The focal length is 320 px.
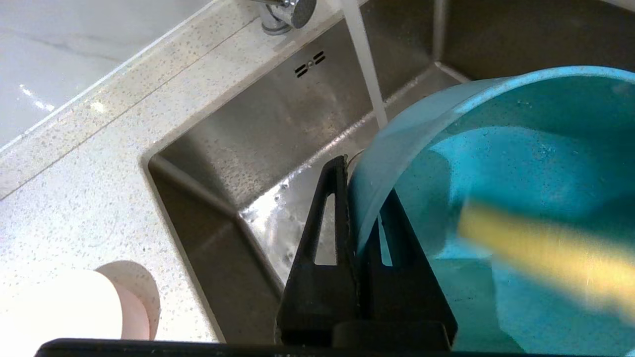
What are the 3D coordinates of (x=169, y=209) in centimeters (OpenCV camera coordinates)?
(-17.0, 3.0, 36.8)

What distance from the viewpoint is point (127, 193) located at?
0.382m

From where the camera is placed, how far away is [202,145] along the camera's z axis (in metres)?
0.434

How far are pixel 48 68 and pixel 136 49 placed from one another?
104 millimetres

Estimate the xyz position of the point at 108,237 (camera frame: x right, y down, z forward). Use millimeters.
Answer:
(-234, 60, 358)

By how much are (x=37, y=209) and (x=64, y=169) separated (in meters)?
0.059

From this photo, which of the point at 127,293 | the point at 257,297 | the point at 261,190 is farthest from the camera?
the point at 261,190

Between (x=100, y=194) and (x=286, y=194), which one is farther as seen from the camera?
(x=286, y=194)

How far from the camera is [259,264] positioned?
49.3cm

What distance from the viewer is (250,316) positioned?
0.351 meters

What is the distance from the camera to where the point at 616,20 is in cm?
33.0

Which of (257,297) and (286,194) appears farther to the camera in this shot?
(286,194)

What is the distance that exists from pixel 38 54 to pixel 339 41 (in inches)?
14.63

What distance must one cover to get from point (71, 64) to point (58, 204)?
17.9 centimetres

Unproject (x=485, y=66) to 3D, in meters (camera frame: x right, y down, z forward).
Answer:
(0.264, -0.186, 0.510)

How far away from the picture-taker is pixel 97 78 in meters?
0.434

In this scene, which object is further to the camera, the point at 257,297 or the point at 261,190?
the point at 261,190

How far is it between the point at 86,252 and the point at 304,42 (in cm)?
36.0

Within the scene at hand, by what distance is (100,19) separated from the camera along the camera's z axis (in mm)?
394

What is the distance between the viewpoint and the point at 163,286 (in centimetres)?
31.2

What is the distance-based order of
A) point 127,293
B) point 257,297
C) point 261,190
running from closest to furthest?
point 127,293 < point 257,297 < point 261,190

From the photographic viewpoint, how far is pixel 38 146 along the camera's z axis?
437mm

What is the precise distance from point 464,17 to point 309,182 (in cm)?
35.2
